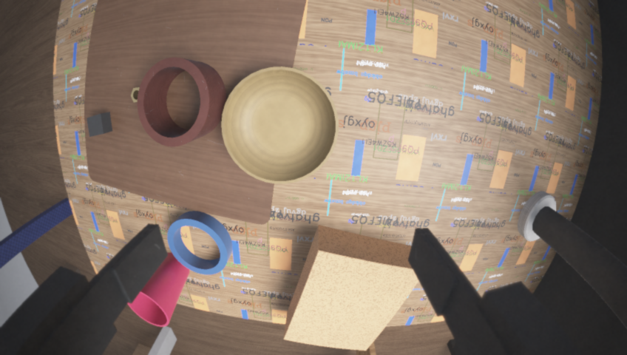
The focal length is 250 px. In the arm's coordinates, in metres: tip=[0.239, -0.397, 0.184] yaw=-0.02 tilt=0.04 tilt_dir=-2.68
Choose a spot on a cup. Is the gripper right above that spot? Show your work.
Cup: at (161, 292)
Where the gripper would land: (307, 138)
Error right in the image ≈ -0.198 m
Error up in the image ≈ -0.187 m
Image right, in the arm's axes = (cos(yaw), sin(yaw)) = (cos(-0.02), sin(-0.02)) = (1.000, -0.020)
Image up, in the arm's axes = (-sin(yaw), cos(yaw)) = (0.020, 1.000)
Move = error right · image right + error up · image up = -0.198 · (1.000, -0.020) + (-0.187) · (0.020, 1.000) = (-0.202, -0.183) m
Target = tip + move = (0.239, -0.397) + (-0.202, -0.183) = (0.037, -0.580) m
Length of the move = √((-0.202)² + (-0.183)²) = 0.273 m
Lined up (within 0.02 m)? 0.273 ≥ 0.02, so no
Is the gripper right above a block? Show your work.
Block: at (99, 124)
Where the gripper would land: (307, 138)
Error right in the image ≈ -0.300 m
Error up in the image ≈ 0.036 m
Image right, in the arm's axes = (cos(yaw), sin(yaw)) = (cos(-0.02), sin(-0.02)) = (1.000, -0.020)
Image up, in the arm's axes = (-sin(yaw), cos(yaw)) = (0.020, 1.000)
Move = error right · image right + error up · image up = -0.300 · (1.000, -0.020) + 0.036 · (0.020, 1.000) = (-0.299, 0.042) m
Target = tip + move = (0.239, -0.397) + (-0.299, 0.042) = (-0.060, -0.355) m
Length of the move = √((-0.299)² + 0.042²) = 0.302 m
Lined up (within 0.02 m)? 0.302 ≥ 0.02, so no
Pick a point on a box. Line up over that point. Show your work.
Box: at (348, 290)
Where the gripper would land: (307, 138)
Error right in the image ≈ 0.053 m
Error up in the image ≈ -0.178 m
Image right, in the arm's axes = (cos(yaw), sin(yaw)) = (cos(-0.02), sin(-0.02)) = (1.000, -0.020)
Image up, in the arm's axes = (-sin(yaw), cos(yaw)) = (0.020, 1.000)
Move = error right · image right + error up · image up = 0.053 · (1.000, -0.020) + (-0.178) · (0.020, 1.000) = (0.049, -0.179) m
Target = tip + move = (0.239, -0.397) + (0.049, -0.179) = (0.288, -0.576) m
Length of the move = √(0.049² + (-0.179)²) = 0.186 m
Lined up already (within 0.02 m)? 0.186 ≥ 0.02, so no
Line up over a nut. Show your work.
Nut: at (134, 94)
Where the gripper would land: (307, 138)
Error right in the image ≈ -0.230 m
Error up in the image ≈ 0.068 m
Image right, in the arm's axes = (cos(yaw), sin(yaw)) = (cos(-0.02), sin(-0.02)) = (1.000, -0.020)
Image up, in the arm's axes = (-sin(yaw), cos(yaw)) = (0.020, 1.000)
Move = error right · image right + error up · image up = -0.230 · (1.000, -0.020) + 0.068 · (0.020, 1.000) = (-0.229, 0.073) m
Target = tip + move = (0.239, -0.397) + (-0.229, 0.073) = (0.010, -0.324) m
Length of the move = √((-0.229)² + 0.073²) = 0.240 m
Lined up already (within 0.02 m)? 0.240 ≥ 0.02, so no
